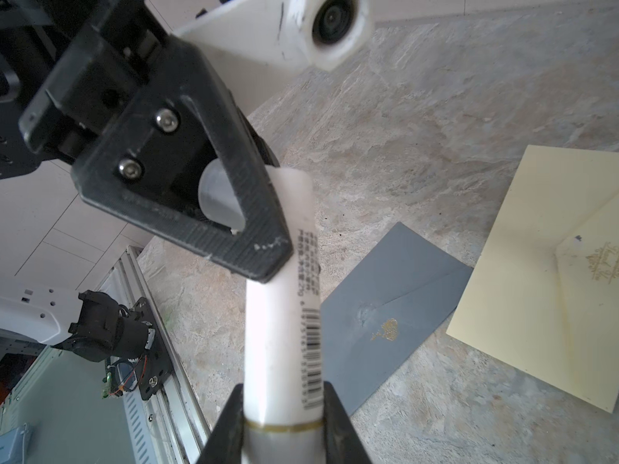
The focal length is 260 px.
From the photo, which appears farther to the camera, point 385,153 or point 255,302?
point 385,153

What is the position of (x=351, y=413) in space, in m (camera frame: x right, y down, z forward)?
(0.044, 0.183, 0.275)

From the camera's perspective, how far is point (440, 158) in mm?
381

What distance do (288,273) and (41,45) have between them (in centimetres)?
13.2

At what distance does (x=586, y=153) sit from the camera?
0.312 meters

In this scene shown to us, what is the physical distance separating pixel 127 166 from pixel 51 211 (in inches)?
26.58

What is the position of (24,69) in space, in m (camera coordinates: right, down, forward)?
(-0.116, -0.062, 0.096)

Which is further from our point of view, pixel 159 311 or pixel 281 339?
pixel 159 311

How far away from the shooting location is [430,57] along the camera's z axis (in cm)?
47.8

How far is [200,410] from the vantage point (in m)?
0.352

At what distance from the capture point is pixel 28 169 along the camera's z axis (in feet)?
0.476

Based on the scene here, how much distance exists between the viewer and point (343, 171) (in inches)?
17.53

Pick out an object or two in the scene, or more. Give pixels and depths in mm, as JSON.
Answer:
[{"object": "glue stick", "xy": [282, 321], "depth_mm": 76}, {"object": "grey envelope", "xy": [392, 317], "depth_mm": 305}, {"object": "table", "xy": [420, 120], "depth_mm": 425}]

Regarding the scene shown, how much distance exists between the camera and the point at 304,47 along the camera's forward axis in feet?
0.409

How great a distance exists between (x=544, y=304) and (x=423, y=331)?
102 mm

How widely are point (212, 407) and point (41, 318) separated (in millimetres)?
255

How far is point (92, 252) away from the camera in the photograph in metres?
0.603

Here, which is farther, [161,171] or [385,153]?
[385,153]
